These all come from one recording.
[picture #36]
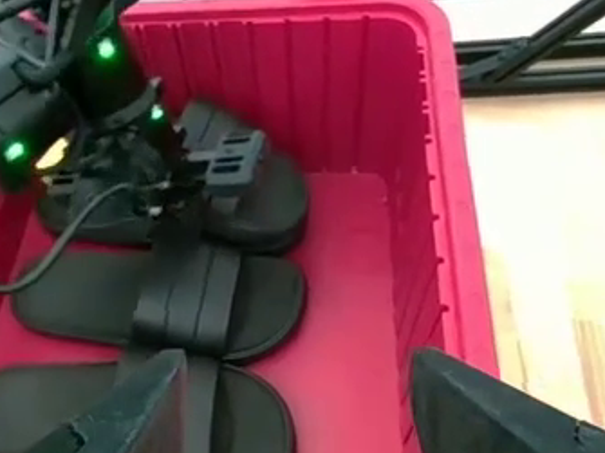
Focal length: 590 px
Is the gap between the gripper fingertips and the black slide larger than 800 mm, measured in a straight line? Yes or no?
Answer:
no
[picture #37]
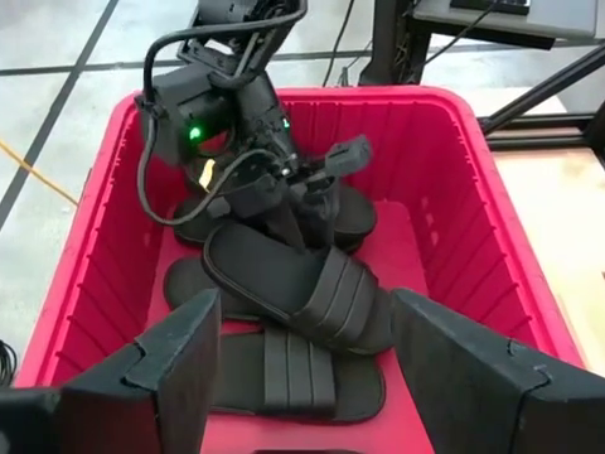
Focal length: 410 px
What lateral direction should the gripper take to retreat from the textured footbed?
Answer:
left
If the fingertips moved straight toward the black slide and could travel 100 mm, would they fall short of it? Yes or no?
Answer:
yes
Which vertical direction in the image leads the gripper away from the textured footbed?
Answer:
up
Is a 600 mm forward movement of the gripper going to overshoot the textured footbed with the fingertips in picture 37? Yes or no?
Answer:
yes
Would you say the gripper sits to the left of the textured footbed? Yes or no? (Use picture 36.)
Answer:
no
